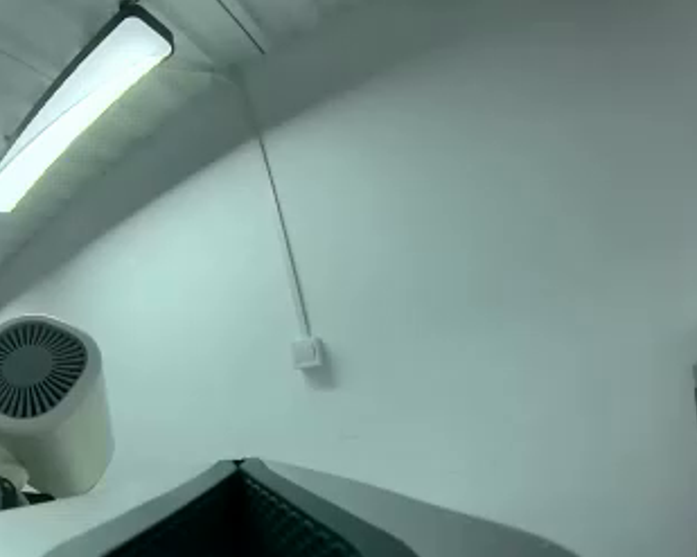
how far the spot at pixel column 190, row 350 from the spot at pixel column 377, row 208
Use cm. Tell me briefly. It comes to 81.3cm.
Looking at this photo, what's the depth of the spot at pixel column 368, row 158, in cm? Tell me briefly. I'd say 104.4cm.
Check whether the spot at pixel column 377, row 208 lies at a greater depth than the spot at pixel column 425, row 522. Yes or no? yes
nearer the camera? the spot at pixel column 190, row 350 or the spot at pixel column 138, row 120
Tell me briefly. Closer: the spot at pixel column 190, row 350
